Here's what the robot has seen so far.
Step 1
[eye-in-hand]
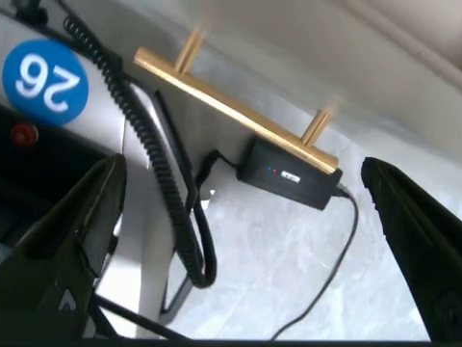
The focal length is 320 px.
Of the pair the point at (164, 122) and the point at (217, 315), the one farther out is the point at (217, 315).
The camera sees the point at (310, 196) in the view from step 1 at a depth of 641 millimeters.
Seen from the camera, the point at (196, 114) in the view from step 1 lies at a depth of 594 millimeters.
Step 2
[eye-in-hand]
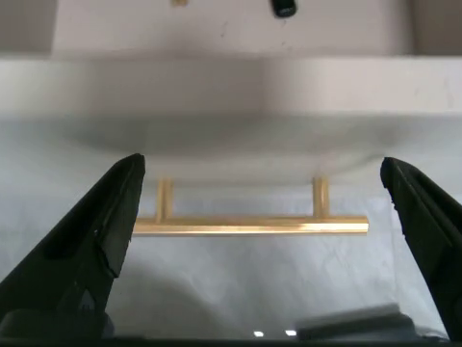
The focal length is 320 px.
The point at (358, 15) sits 291 millimeters from the camera.
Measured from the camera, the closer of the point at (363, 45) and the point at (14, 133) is the point at (14, 133).
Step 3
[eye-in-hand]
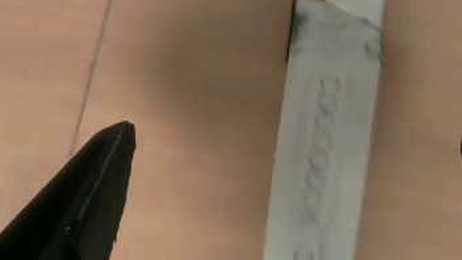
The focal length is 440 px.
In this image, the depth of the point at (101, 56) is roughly 217 millimeters.
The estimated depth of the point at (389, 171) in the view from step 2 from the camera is 118 millimeters.
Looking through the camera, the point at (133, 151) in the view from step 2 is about 120 millimeters away.
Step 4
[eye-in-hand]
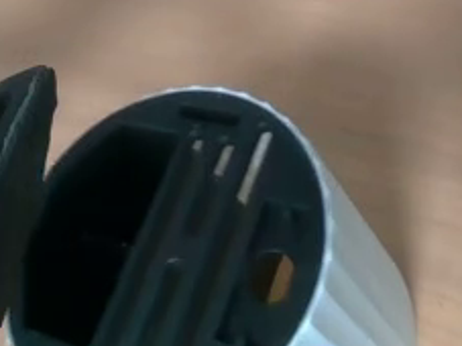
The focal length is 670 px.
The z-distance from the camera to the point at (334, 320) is 265 millimeters.
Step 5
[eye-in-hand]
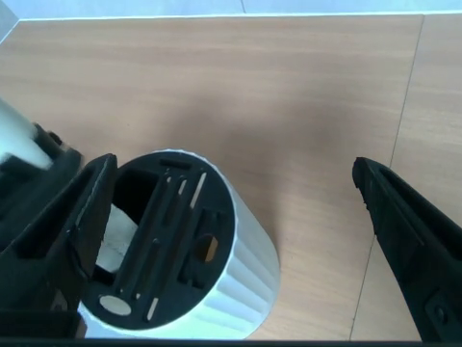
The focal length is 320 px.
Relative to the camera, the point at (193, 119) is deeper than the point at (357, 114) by 95 millimeters.
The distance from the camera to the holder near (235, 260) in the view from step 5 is 229 millimeters.
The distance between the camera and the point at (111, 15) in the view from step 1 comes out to 580 millimeters.
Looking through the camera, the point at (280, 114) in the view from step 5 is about 519 millimeters away.
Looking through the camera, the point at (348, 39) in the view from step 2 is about 289 millimeters away.
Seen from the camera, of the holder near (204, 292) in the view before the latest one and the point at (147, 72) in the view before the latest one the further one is the point at (147, 72) in the view before the latest one.
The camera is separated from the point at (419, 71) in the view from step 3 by 206 millimeters.
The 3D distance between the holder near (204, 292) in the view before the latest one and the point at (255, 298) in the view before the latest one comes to 20 millimeters.
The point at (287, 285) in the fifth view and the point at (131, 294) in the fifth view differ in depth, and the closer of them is the point at (131, 294) in the fifth view.
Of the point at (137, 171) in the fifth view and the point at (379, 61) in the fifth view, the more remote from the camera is the point at (379, 61) in the fifth view.
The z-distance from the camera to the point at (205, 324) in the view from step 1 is 748 millimeters.
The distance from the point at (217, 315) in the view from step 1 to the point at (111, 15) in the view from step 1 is 677 millimeters.
